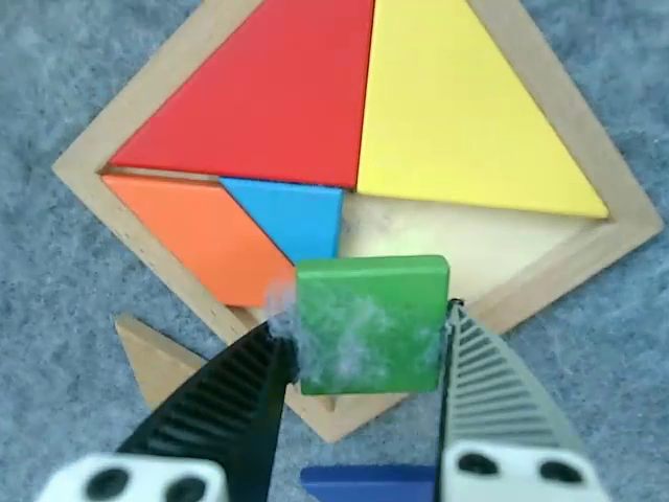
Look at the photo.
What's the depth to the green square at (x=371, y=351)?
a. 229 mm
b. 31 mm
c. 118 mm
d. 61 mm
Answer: c.
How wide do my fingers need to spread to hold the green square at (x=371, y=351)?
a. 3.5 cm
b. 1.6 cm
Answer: a.
